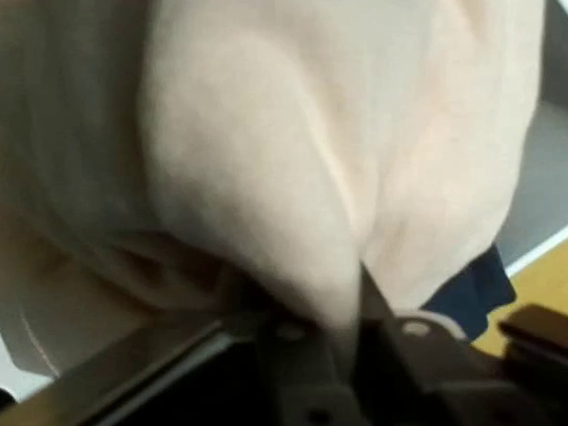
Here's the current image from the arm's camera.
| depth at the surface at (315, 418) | 10.0 cm. |
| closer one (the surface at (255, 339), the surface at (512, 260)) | The surface at (255, 339). |
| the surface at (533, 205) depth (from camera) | 41.4 cm. |
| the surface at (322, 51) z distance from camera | 13.4 cm. |
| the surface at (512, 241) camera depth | 41.6 cm. |
